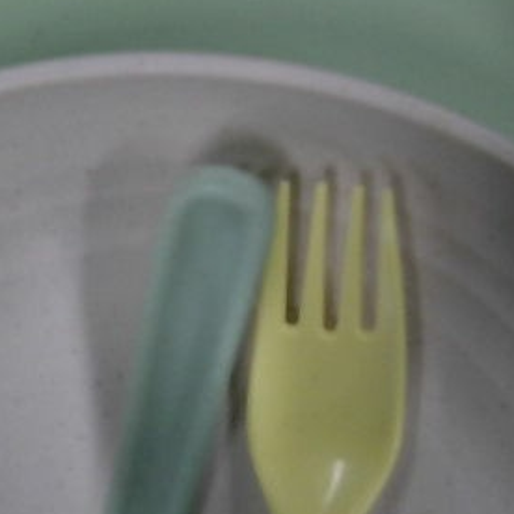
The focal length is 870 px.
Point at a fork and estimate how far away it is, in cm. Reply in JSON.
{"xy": [326, 412], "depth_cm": 14.0}
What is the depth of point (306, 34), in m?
0.134
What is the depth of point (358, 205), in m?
0.135
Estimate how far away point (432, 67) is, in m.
0.137
